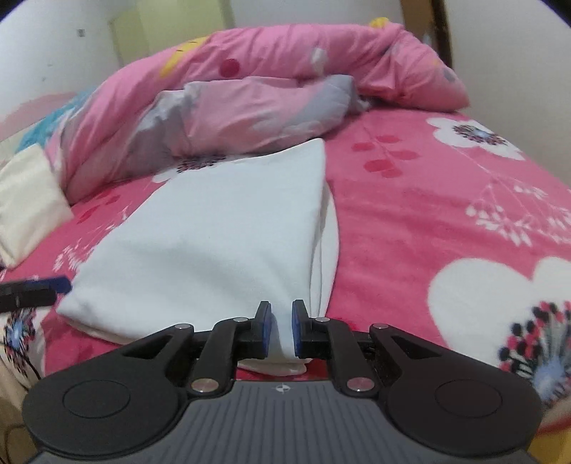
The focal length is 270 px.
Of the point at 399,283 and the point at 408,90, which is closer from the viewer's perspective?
the point at 399,283

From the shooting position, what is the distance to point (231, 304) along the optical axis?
14.5 centimetres

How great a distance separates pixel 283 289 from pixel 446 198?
0.21 m

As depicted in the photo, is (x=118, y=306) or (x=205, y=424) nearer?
(x=205, y=424)

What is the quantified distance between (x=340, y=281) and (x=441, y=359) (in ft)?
0.45

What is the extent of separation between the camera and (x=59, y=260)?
0.32m

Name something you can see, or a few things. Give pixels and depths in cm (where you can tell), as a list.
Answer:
- garment (214, 232): 19.5 cm
- cream cushion (25, 200)

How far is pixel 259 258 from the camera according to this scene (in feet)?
0.54

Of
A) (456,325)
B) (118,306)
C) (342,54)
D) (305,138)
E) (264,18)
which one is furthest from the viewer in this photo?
(264,18)

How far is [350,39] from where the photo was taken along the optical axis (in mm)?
496

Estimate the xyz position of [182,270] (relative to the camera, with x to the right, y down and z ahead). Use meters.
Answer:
(-0.071, 0.019, 0.176)

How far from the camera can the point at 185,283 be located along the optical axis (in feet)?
0.54

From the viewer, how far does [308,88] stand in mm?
497

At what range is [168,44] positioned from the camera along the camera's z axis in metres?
1.62

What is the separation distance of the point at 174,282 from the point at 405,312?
0.513ft

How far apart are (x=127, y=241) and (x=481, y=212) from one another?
340 mm

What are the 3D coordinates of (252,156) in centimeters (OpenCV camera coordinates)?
(-5.7, -16.1, 47.8)

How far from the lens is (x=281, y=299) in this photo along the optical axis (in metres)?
0.14
